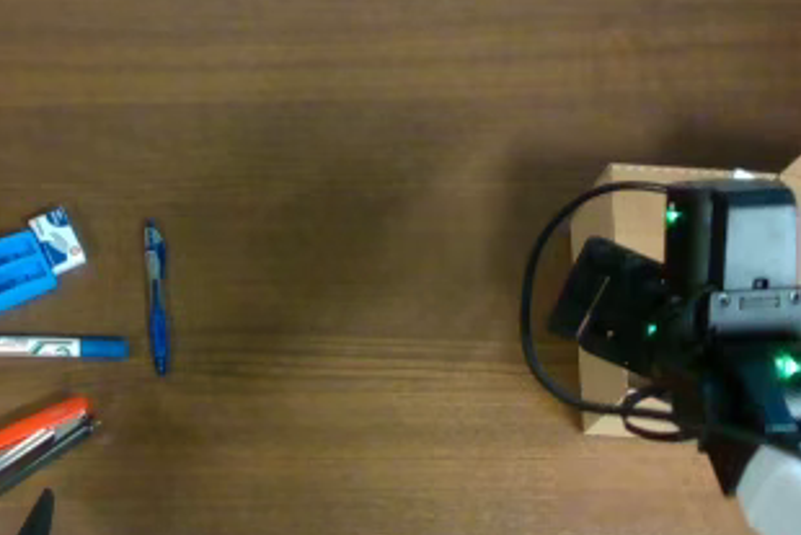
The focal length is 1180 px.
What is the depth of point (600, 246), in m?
0.728
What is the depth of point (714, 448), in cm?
56.7
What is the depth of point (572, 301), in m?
0.738
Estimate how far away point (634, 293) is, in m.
0.712
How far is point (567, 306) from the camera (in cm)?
74.5
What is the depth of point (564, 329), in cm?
74.8
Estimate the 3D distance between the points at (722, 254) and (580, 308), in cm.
15.8
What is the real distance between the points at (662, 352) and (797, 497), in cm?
15.1
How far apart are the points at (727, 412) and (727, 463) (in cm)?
2.7
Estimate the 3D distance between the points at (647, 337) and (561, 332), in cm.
7.4
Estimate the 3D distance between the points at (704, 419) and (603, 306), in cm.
17.8
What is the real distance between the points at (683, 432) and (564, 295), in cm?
18.1
